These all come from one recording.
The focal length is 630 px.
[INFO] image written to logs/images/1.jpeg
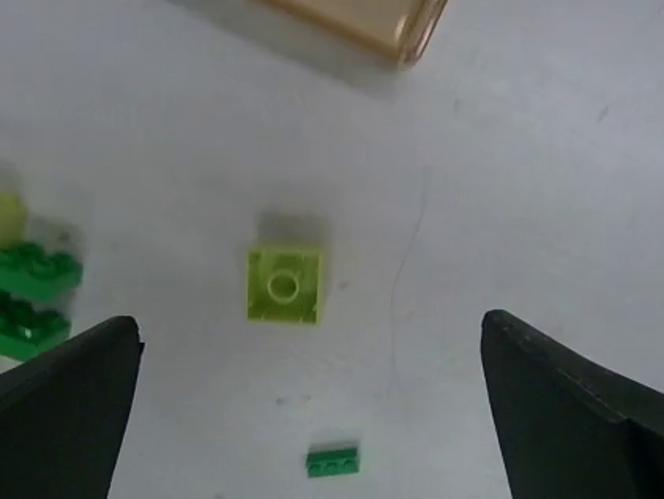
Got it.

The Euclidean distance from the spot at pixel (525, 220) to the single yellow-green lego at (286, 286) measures 4.2 inches.
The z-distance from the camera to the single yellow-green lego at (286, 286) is 10.3 inches.
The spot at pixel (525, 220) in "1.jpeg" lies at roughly 10.4 inches from the camera.
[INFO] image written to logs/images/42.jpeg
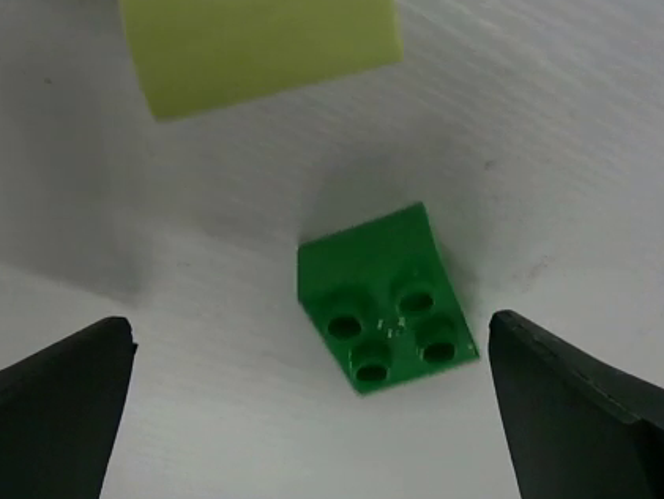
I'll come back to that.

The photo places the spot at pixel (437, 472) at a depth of 8.2 inches.
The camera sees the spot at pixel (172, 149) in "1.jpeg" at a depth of 10.7 inches.
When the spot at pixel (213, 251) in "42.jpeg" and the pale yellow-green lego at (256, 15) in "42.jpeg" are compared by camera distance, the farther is the spot at pixel (213, 251) in "42.jpeg".
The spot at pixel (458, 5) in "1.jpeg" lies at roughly 9.9 inches from the camera.
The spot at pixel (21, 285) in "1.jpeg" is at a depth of 10.1 inches.
